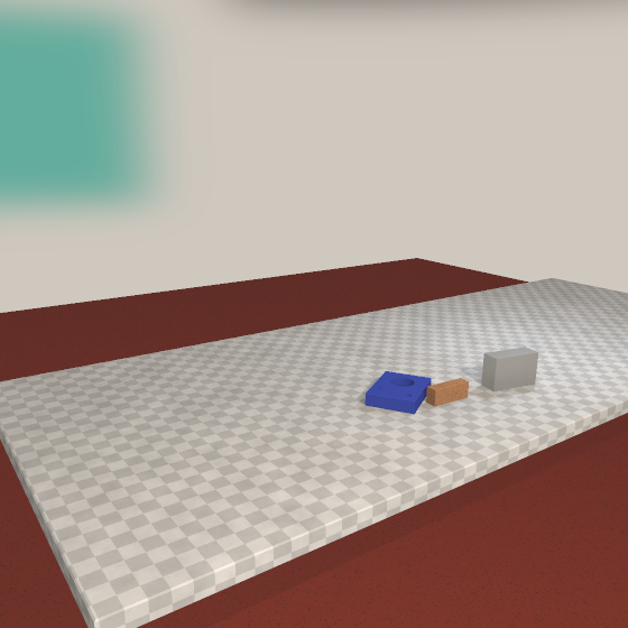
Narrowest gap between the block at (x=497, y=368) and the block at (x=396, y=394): 4 inches
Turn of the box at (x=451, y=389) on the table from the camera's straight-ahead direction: 58°
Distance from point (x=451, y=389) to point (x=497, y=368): 4 inches
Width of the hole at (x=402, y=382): 2 inches
